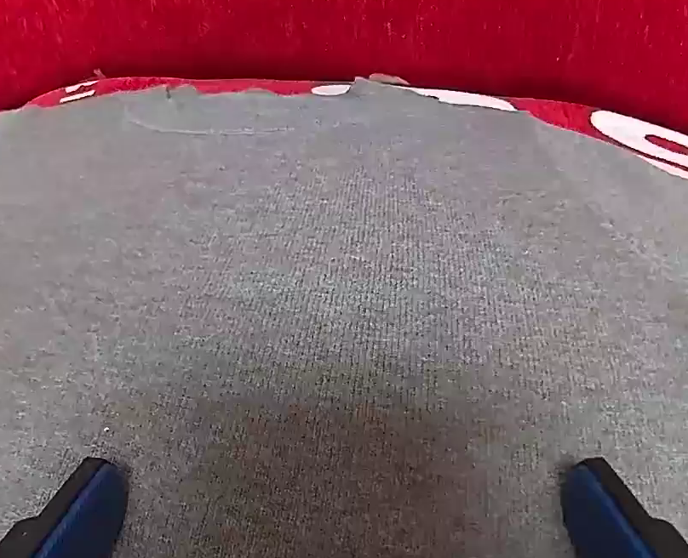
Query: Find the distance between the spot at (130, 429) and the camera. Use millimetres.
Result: Roughly 114 millimetres.
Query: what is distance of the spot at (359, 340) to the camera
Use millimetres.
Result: The depth is 138 millimetres.
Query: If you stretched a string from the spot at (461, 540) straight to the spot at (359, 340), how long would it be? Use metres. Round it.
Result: About 0.06 metres apart.
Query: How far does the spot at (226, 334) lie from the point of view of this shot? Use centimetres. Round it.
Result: 14 centimetres or so.
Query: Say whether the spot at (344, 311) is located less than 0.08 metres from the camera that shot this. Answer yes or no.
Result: No.
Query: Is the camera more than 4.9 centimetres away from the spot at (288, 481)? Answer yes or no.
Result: Yes.
